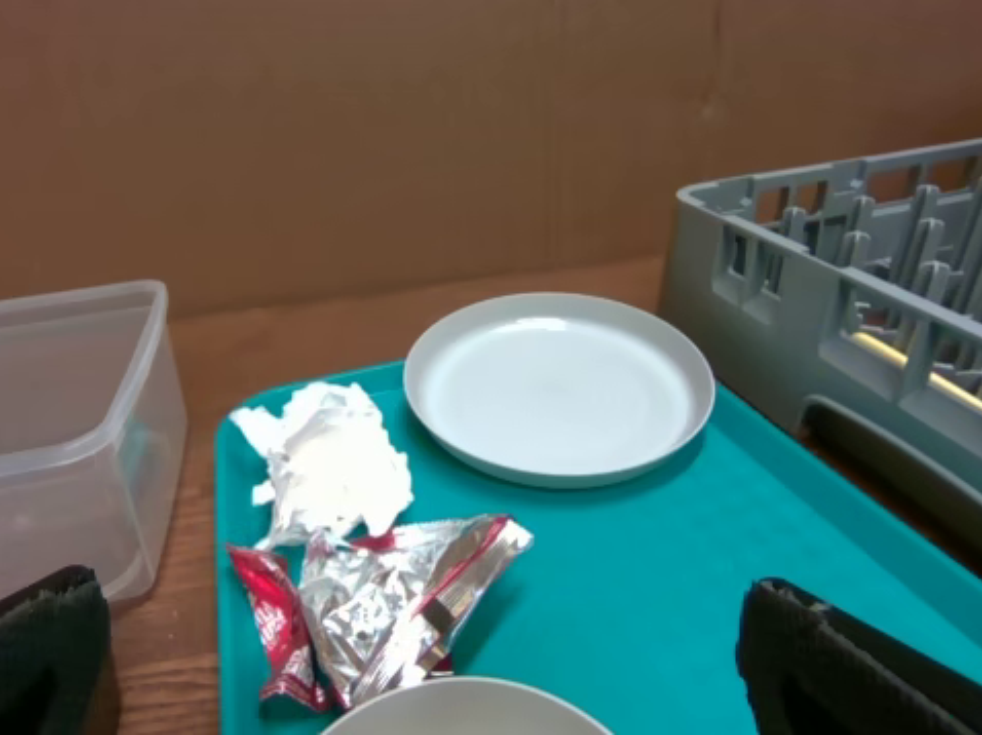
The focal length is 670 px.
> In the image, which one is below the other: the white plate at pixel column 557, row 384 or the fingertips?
the fingertips
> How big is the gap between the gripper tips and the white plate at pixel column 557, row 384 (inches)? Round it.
14
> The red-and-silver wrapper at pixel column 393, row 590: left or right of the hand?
left
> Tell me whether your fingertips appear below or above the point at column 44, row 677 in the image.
above
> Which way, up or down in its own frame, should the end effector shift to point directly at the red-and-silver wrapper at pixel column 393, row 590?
down
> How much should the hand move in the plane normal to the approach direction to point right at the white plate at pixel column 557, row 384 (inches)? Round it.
right 3, down 5
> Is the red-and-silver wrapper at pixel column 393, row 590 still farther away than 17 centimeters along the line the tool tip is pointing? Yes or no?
no
